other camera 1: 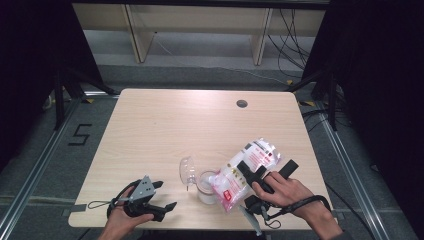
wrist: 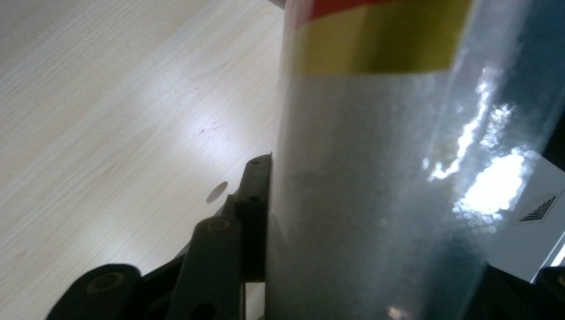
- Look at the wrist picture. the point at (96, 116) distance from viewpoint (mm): 216
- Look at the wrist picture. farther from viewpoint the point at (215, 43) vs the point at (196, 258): point at (215, 43)
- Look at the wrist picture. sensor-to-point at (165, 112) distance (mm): 283
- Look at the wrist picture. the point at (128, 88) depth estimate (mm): 224
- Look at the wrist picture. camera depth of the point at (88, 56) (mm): 179
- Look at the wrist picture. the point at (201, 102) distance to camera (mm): 325
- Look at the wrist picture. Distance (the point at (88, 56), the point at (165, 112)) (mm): 106
